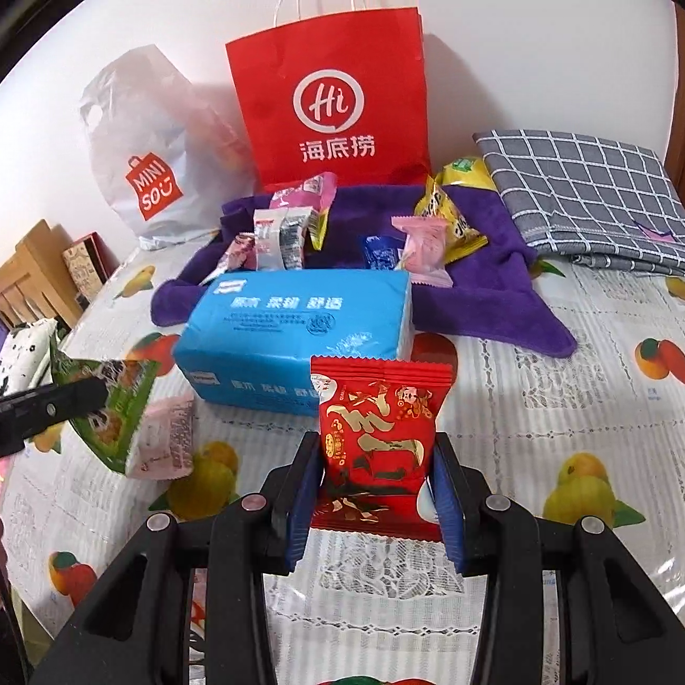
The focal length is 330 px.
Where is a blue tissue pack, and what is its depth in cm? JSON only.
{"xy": [251, 339], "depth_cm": 18.4}
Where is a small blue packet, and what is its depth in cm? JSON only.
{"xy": [382, 251], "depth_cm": 28.5}
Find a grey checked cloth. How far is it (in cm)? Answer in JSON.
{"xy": [602, 203], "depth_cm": 31.2}
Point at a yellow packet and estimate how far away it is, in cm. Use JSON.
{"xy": [461, 241], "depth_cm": 30.0}
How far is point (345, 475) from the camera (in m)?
0.105
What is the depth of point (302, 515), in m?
0.081
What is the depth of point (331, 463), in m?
0.106
